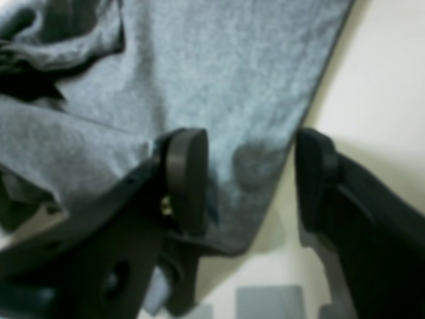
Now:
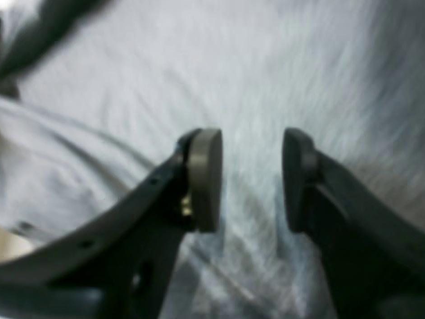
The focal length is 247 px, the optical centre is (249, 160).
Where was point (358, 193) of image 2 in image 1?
on the gripper
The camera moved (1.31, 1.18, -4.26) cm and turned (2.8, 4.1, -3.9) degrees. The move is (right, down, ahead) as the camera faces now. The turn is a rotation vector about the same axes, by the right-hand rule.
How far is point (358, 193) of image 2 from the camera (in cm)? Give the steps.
Match in image 1: it moves with the camera, so can't triangulate
Depth ≈ 7.2 cm
